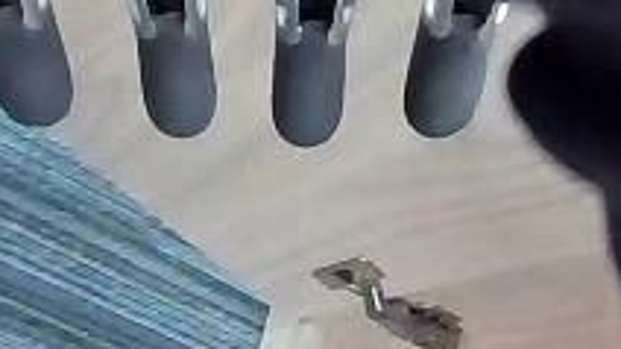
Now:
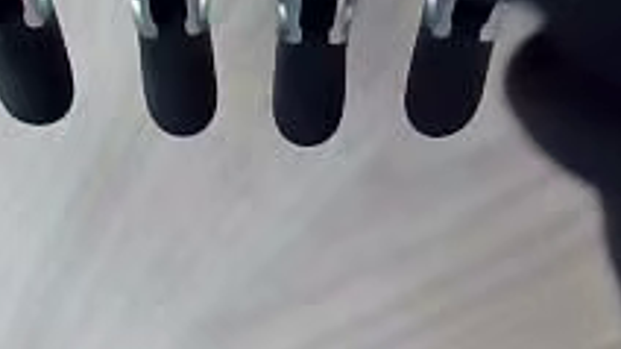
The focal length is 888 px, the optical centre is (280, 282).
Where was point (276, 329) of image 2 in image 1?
[379, 198]
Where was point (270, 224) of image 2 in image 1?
[401, 140]
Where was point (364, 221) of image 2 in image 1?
[451, 154]
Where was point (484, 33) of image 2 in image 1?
on the gripper
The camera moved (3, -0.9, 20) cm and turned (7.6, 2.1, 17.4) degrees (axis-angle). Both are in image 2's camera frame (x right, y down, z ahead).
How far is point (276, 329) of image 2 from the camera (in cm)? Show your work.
Same point in image 1: (379, 198)
Lens distortion: small
Without the rotation = (379, 198) rotated by (-7.6, -2.1, -17.4) degrees = (334, 294)
Parallax in x = 334 - 276 = 58 px
Pixels from centre = 334 - 280 = 54 px
Depth = (focal length * move right - pixels from centre * move ahead) / parallax = (888 * 3 - 54 * 20) / 58 = (2664 - 1080) / 58 = 1584 / 58 = 27.3 cm
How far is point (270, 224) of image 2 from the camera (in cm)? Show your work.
Same point in image 1: (401, 140)
Lens distortion: small
Without the rotation = (401, 140) rotated by (-7.6, -2.1, -17.4) degrees = (337, 233)
Parallax in x = 337 - 270 = 67 px
Pixels from centre = 337 - 280 = 57 px
Depth = (focal length * move right - pixels from centre * move ahead) / parallax = (888 * 3 - 57 * 20) / 67 = (2664 - 1140) / 67 = 1524 / 67 = 22.7 cm
